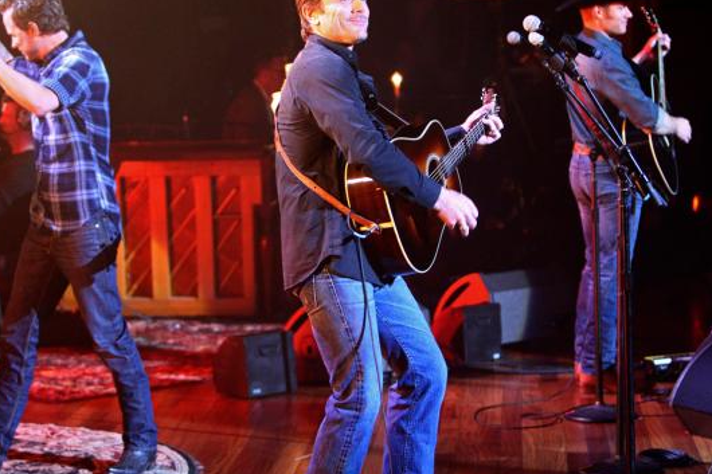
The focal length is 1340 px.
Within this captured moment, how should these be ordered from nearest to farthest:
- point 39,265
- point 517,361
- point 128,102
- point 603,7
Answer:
point 39,265 < point 603,7 < point 517,361 < point 128,102

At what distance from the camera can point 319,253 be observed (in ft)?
12.6

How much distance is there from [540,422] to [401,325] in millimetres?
2263

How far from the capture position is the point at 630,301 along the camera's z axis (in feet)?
13.5

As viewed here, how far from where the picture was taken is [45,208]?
16.5ft

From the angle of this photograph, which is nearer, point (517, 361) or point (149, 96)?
point (517, 361)

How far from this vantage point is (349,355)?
151 inches

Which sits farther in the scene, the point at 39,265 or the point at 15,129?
the point at 15,129

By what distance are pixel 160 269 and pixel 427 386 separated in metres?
5.79

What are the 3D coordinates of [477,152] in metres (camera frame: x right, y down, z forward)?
(0.91, -0.63, 10.03)

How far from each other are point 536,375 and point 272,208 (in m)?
2.61

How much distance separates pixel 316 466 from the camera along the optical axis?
3920 mm

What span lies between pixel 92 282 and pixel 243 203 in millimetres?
4445

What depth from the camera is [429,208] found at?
12.5ft

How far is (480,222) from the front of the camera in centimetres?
1069

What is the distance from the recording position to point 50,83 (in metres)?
4.87

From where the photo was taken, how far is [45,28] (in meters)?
5.06

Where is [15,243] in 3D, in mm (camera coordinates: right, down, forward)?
(-2073, 42, 8235)

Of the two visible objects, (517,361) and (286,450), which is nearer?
(286,450)

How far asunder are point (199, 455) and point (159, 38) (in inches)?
281

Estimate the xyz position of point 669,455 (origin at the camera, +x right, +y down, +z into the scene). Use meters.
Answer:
(1.23, 0.86, 5.22)

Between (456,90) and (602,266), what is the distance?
512 centimetres

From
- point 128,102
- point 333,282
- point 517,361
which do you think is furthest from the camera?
point 128,102
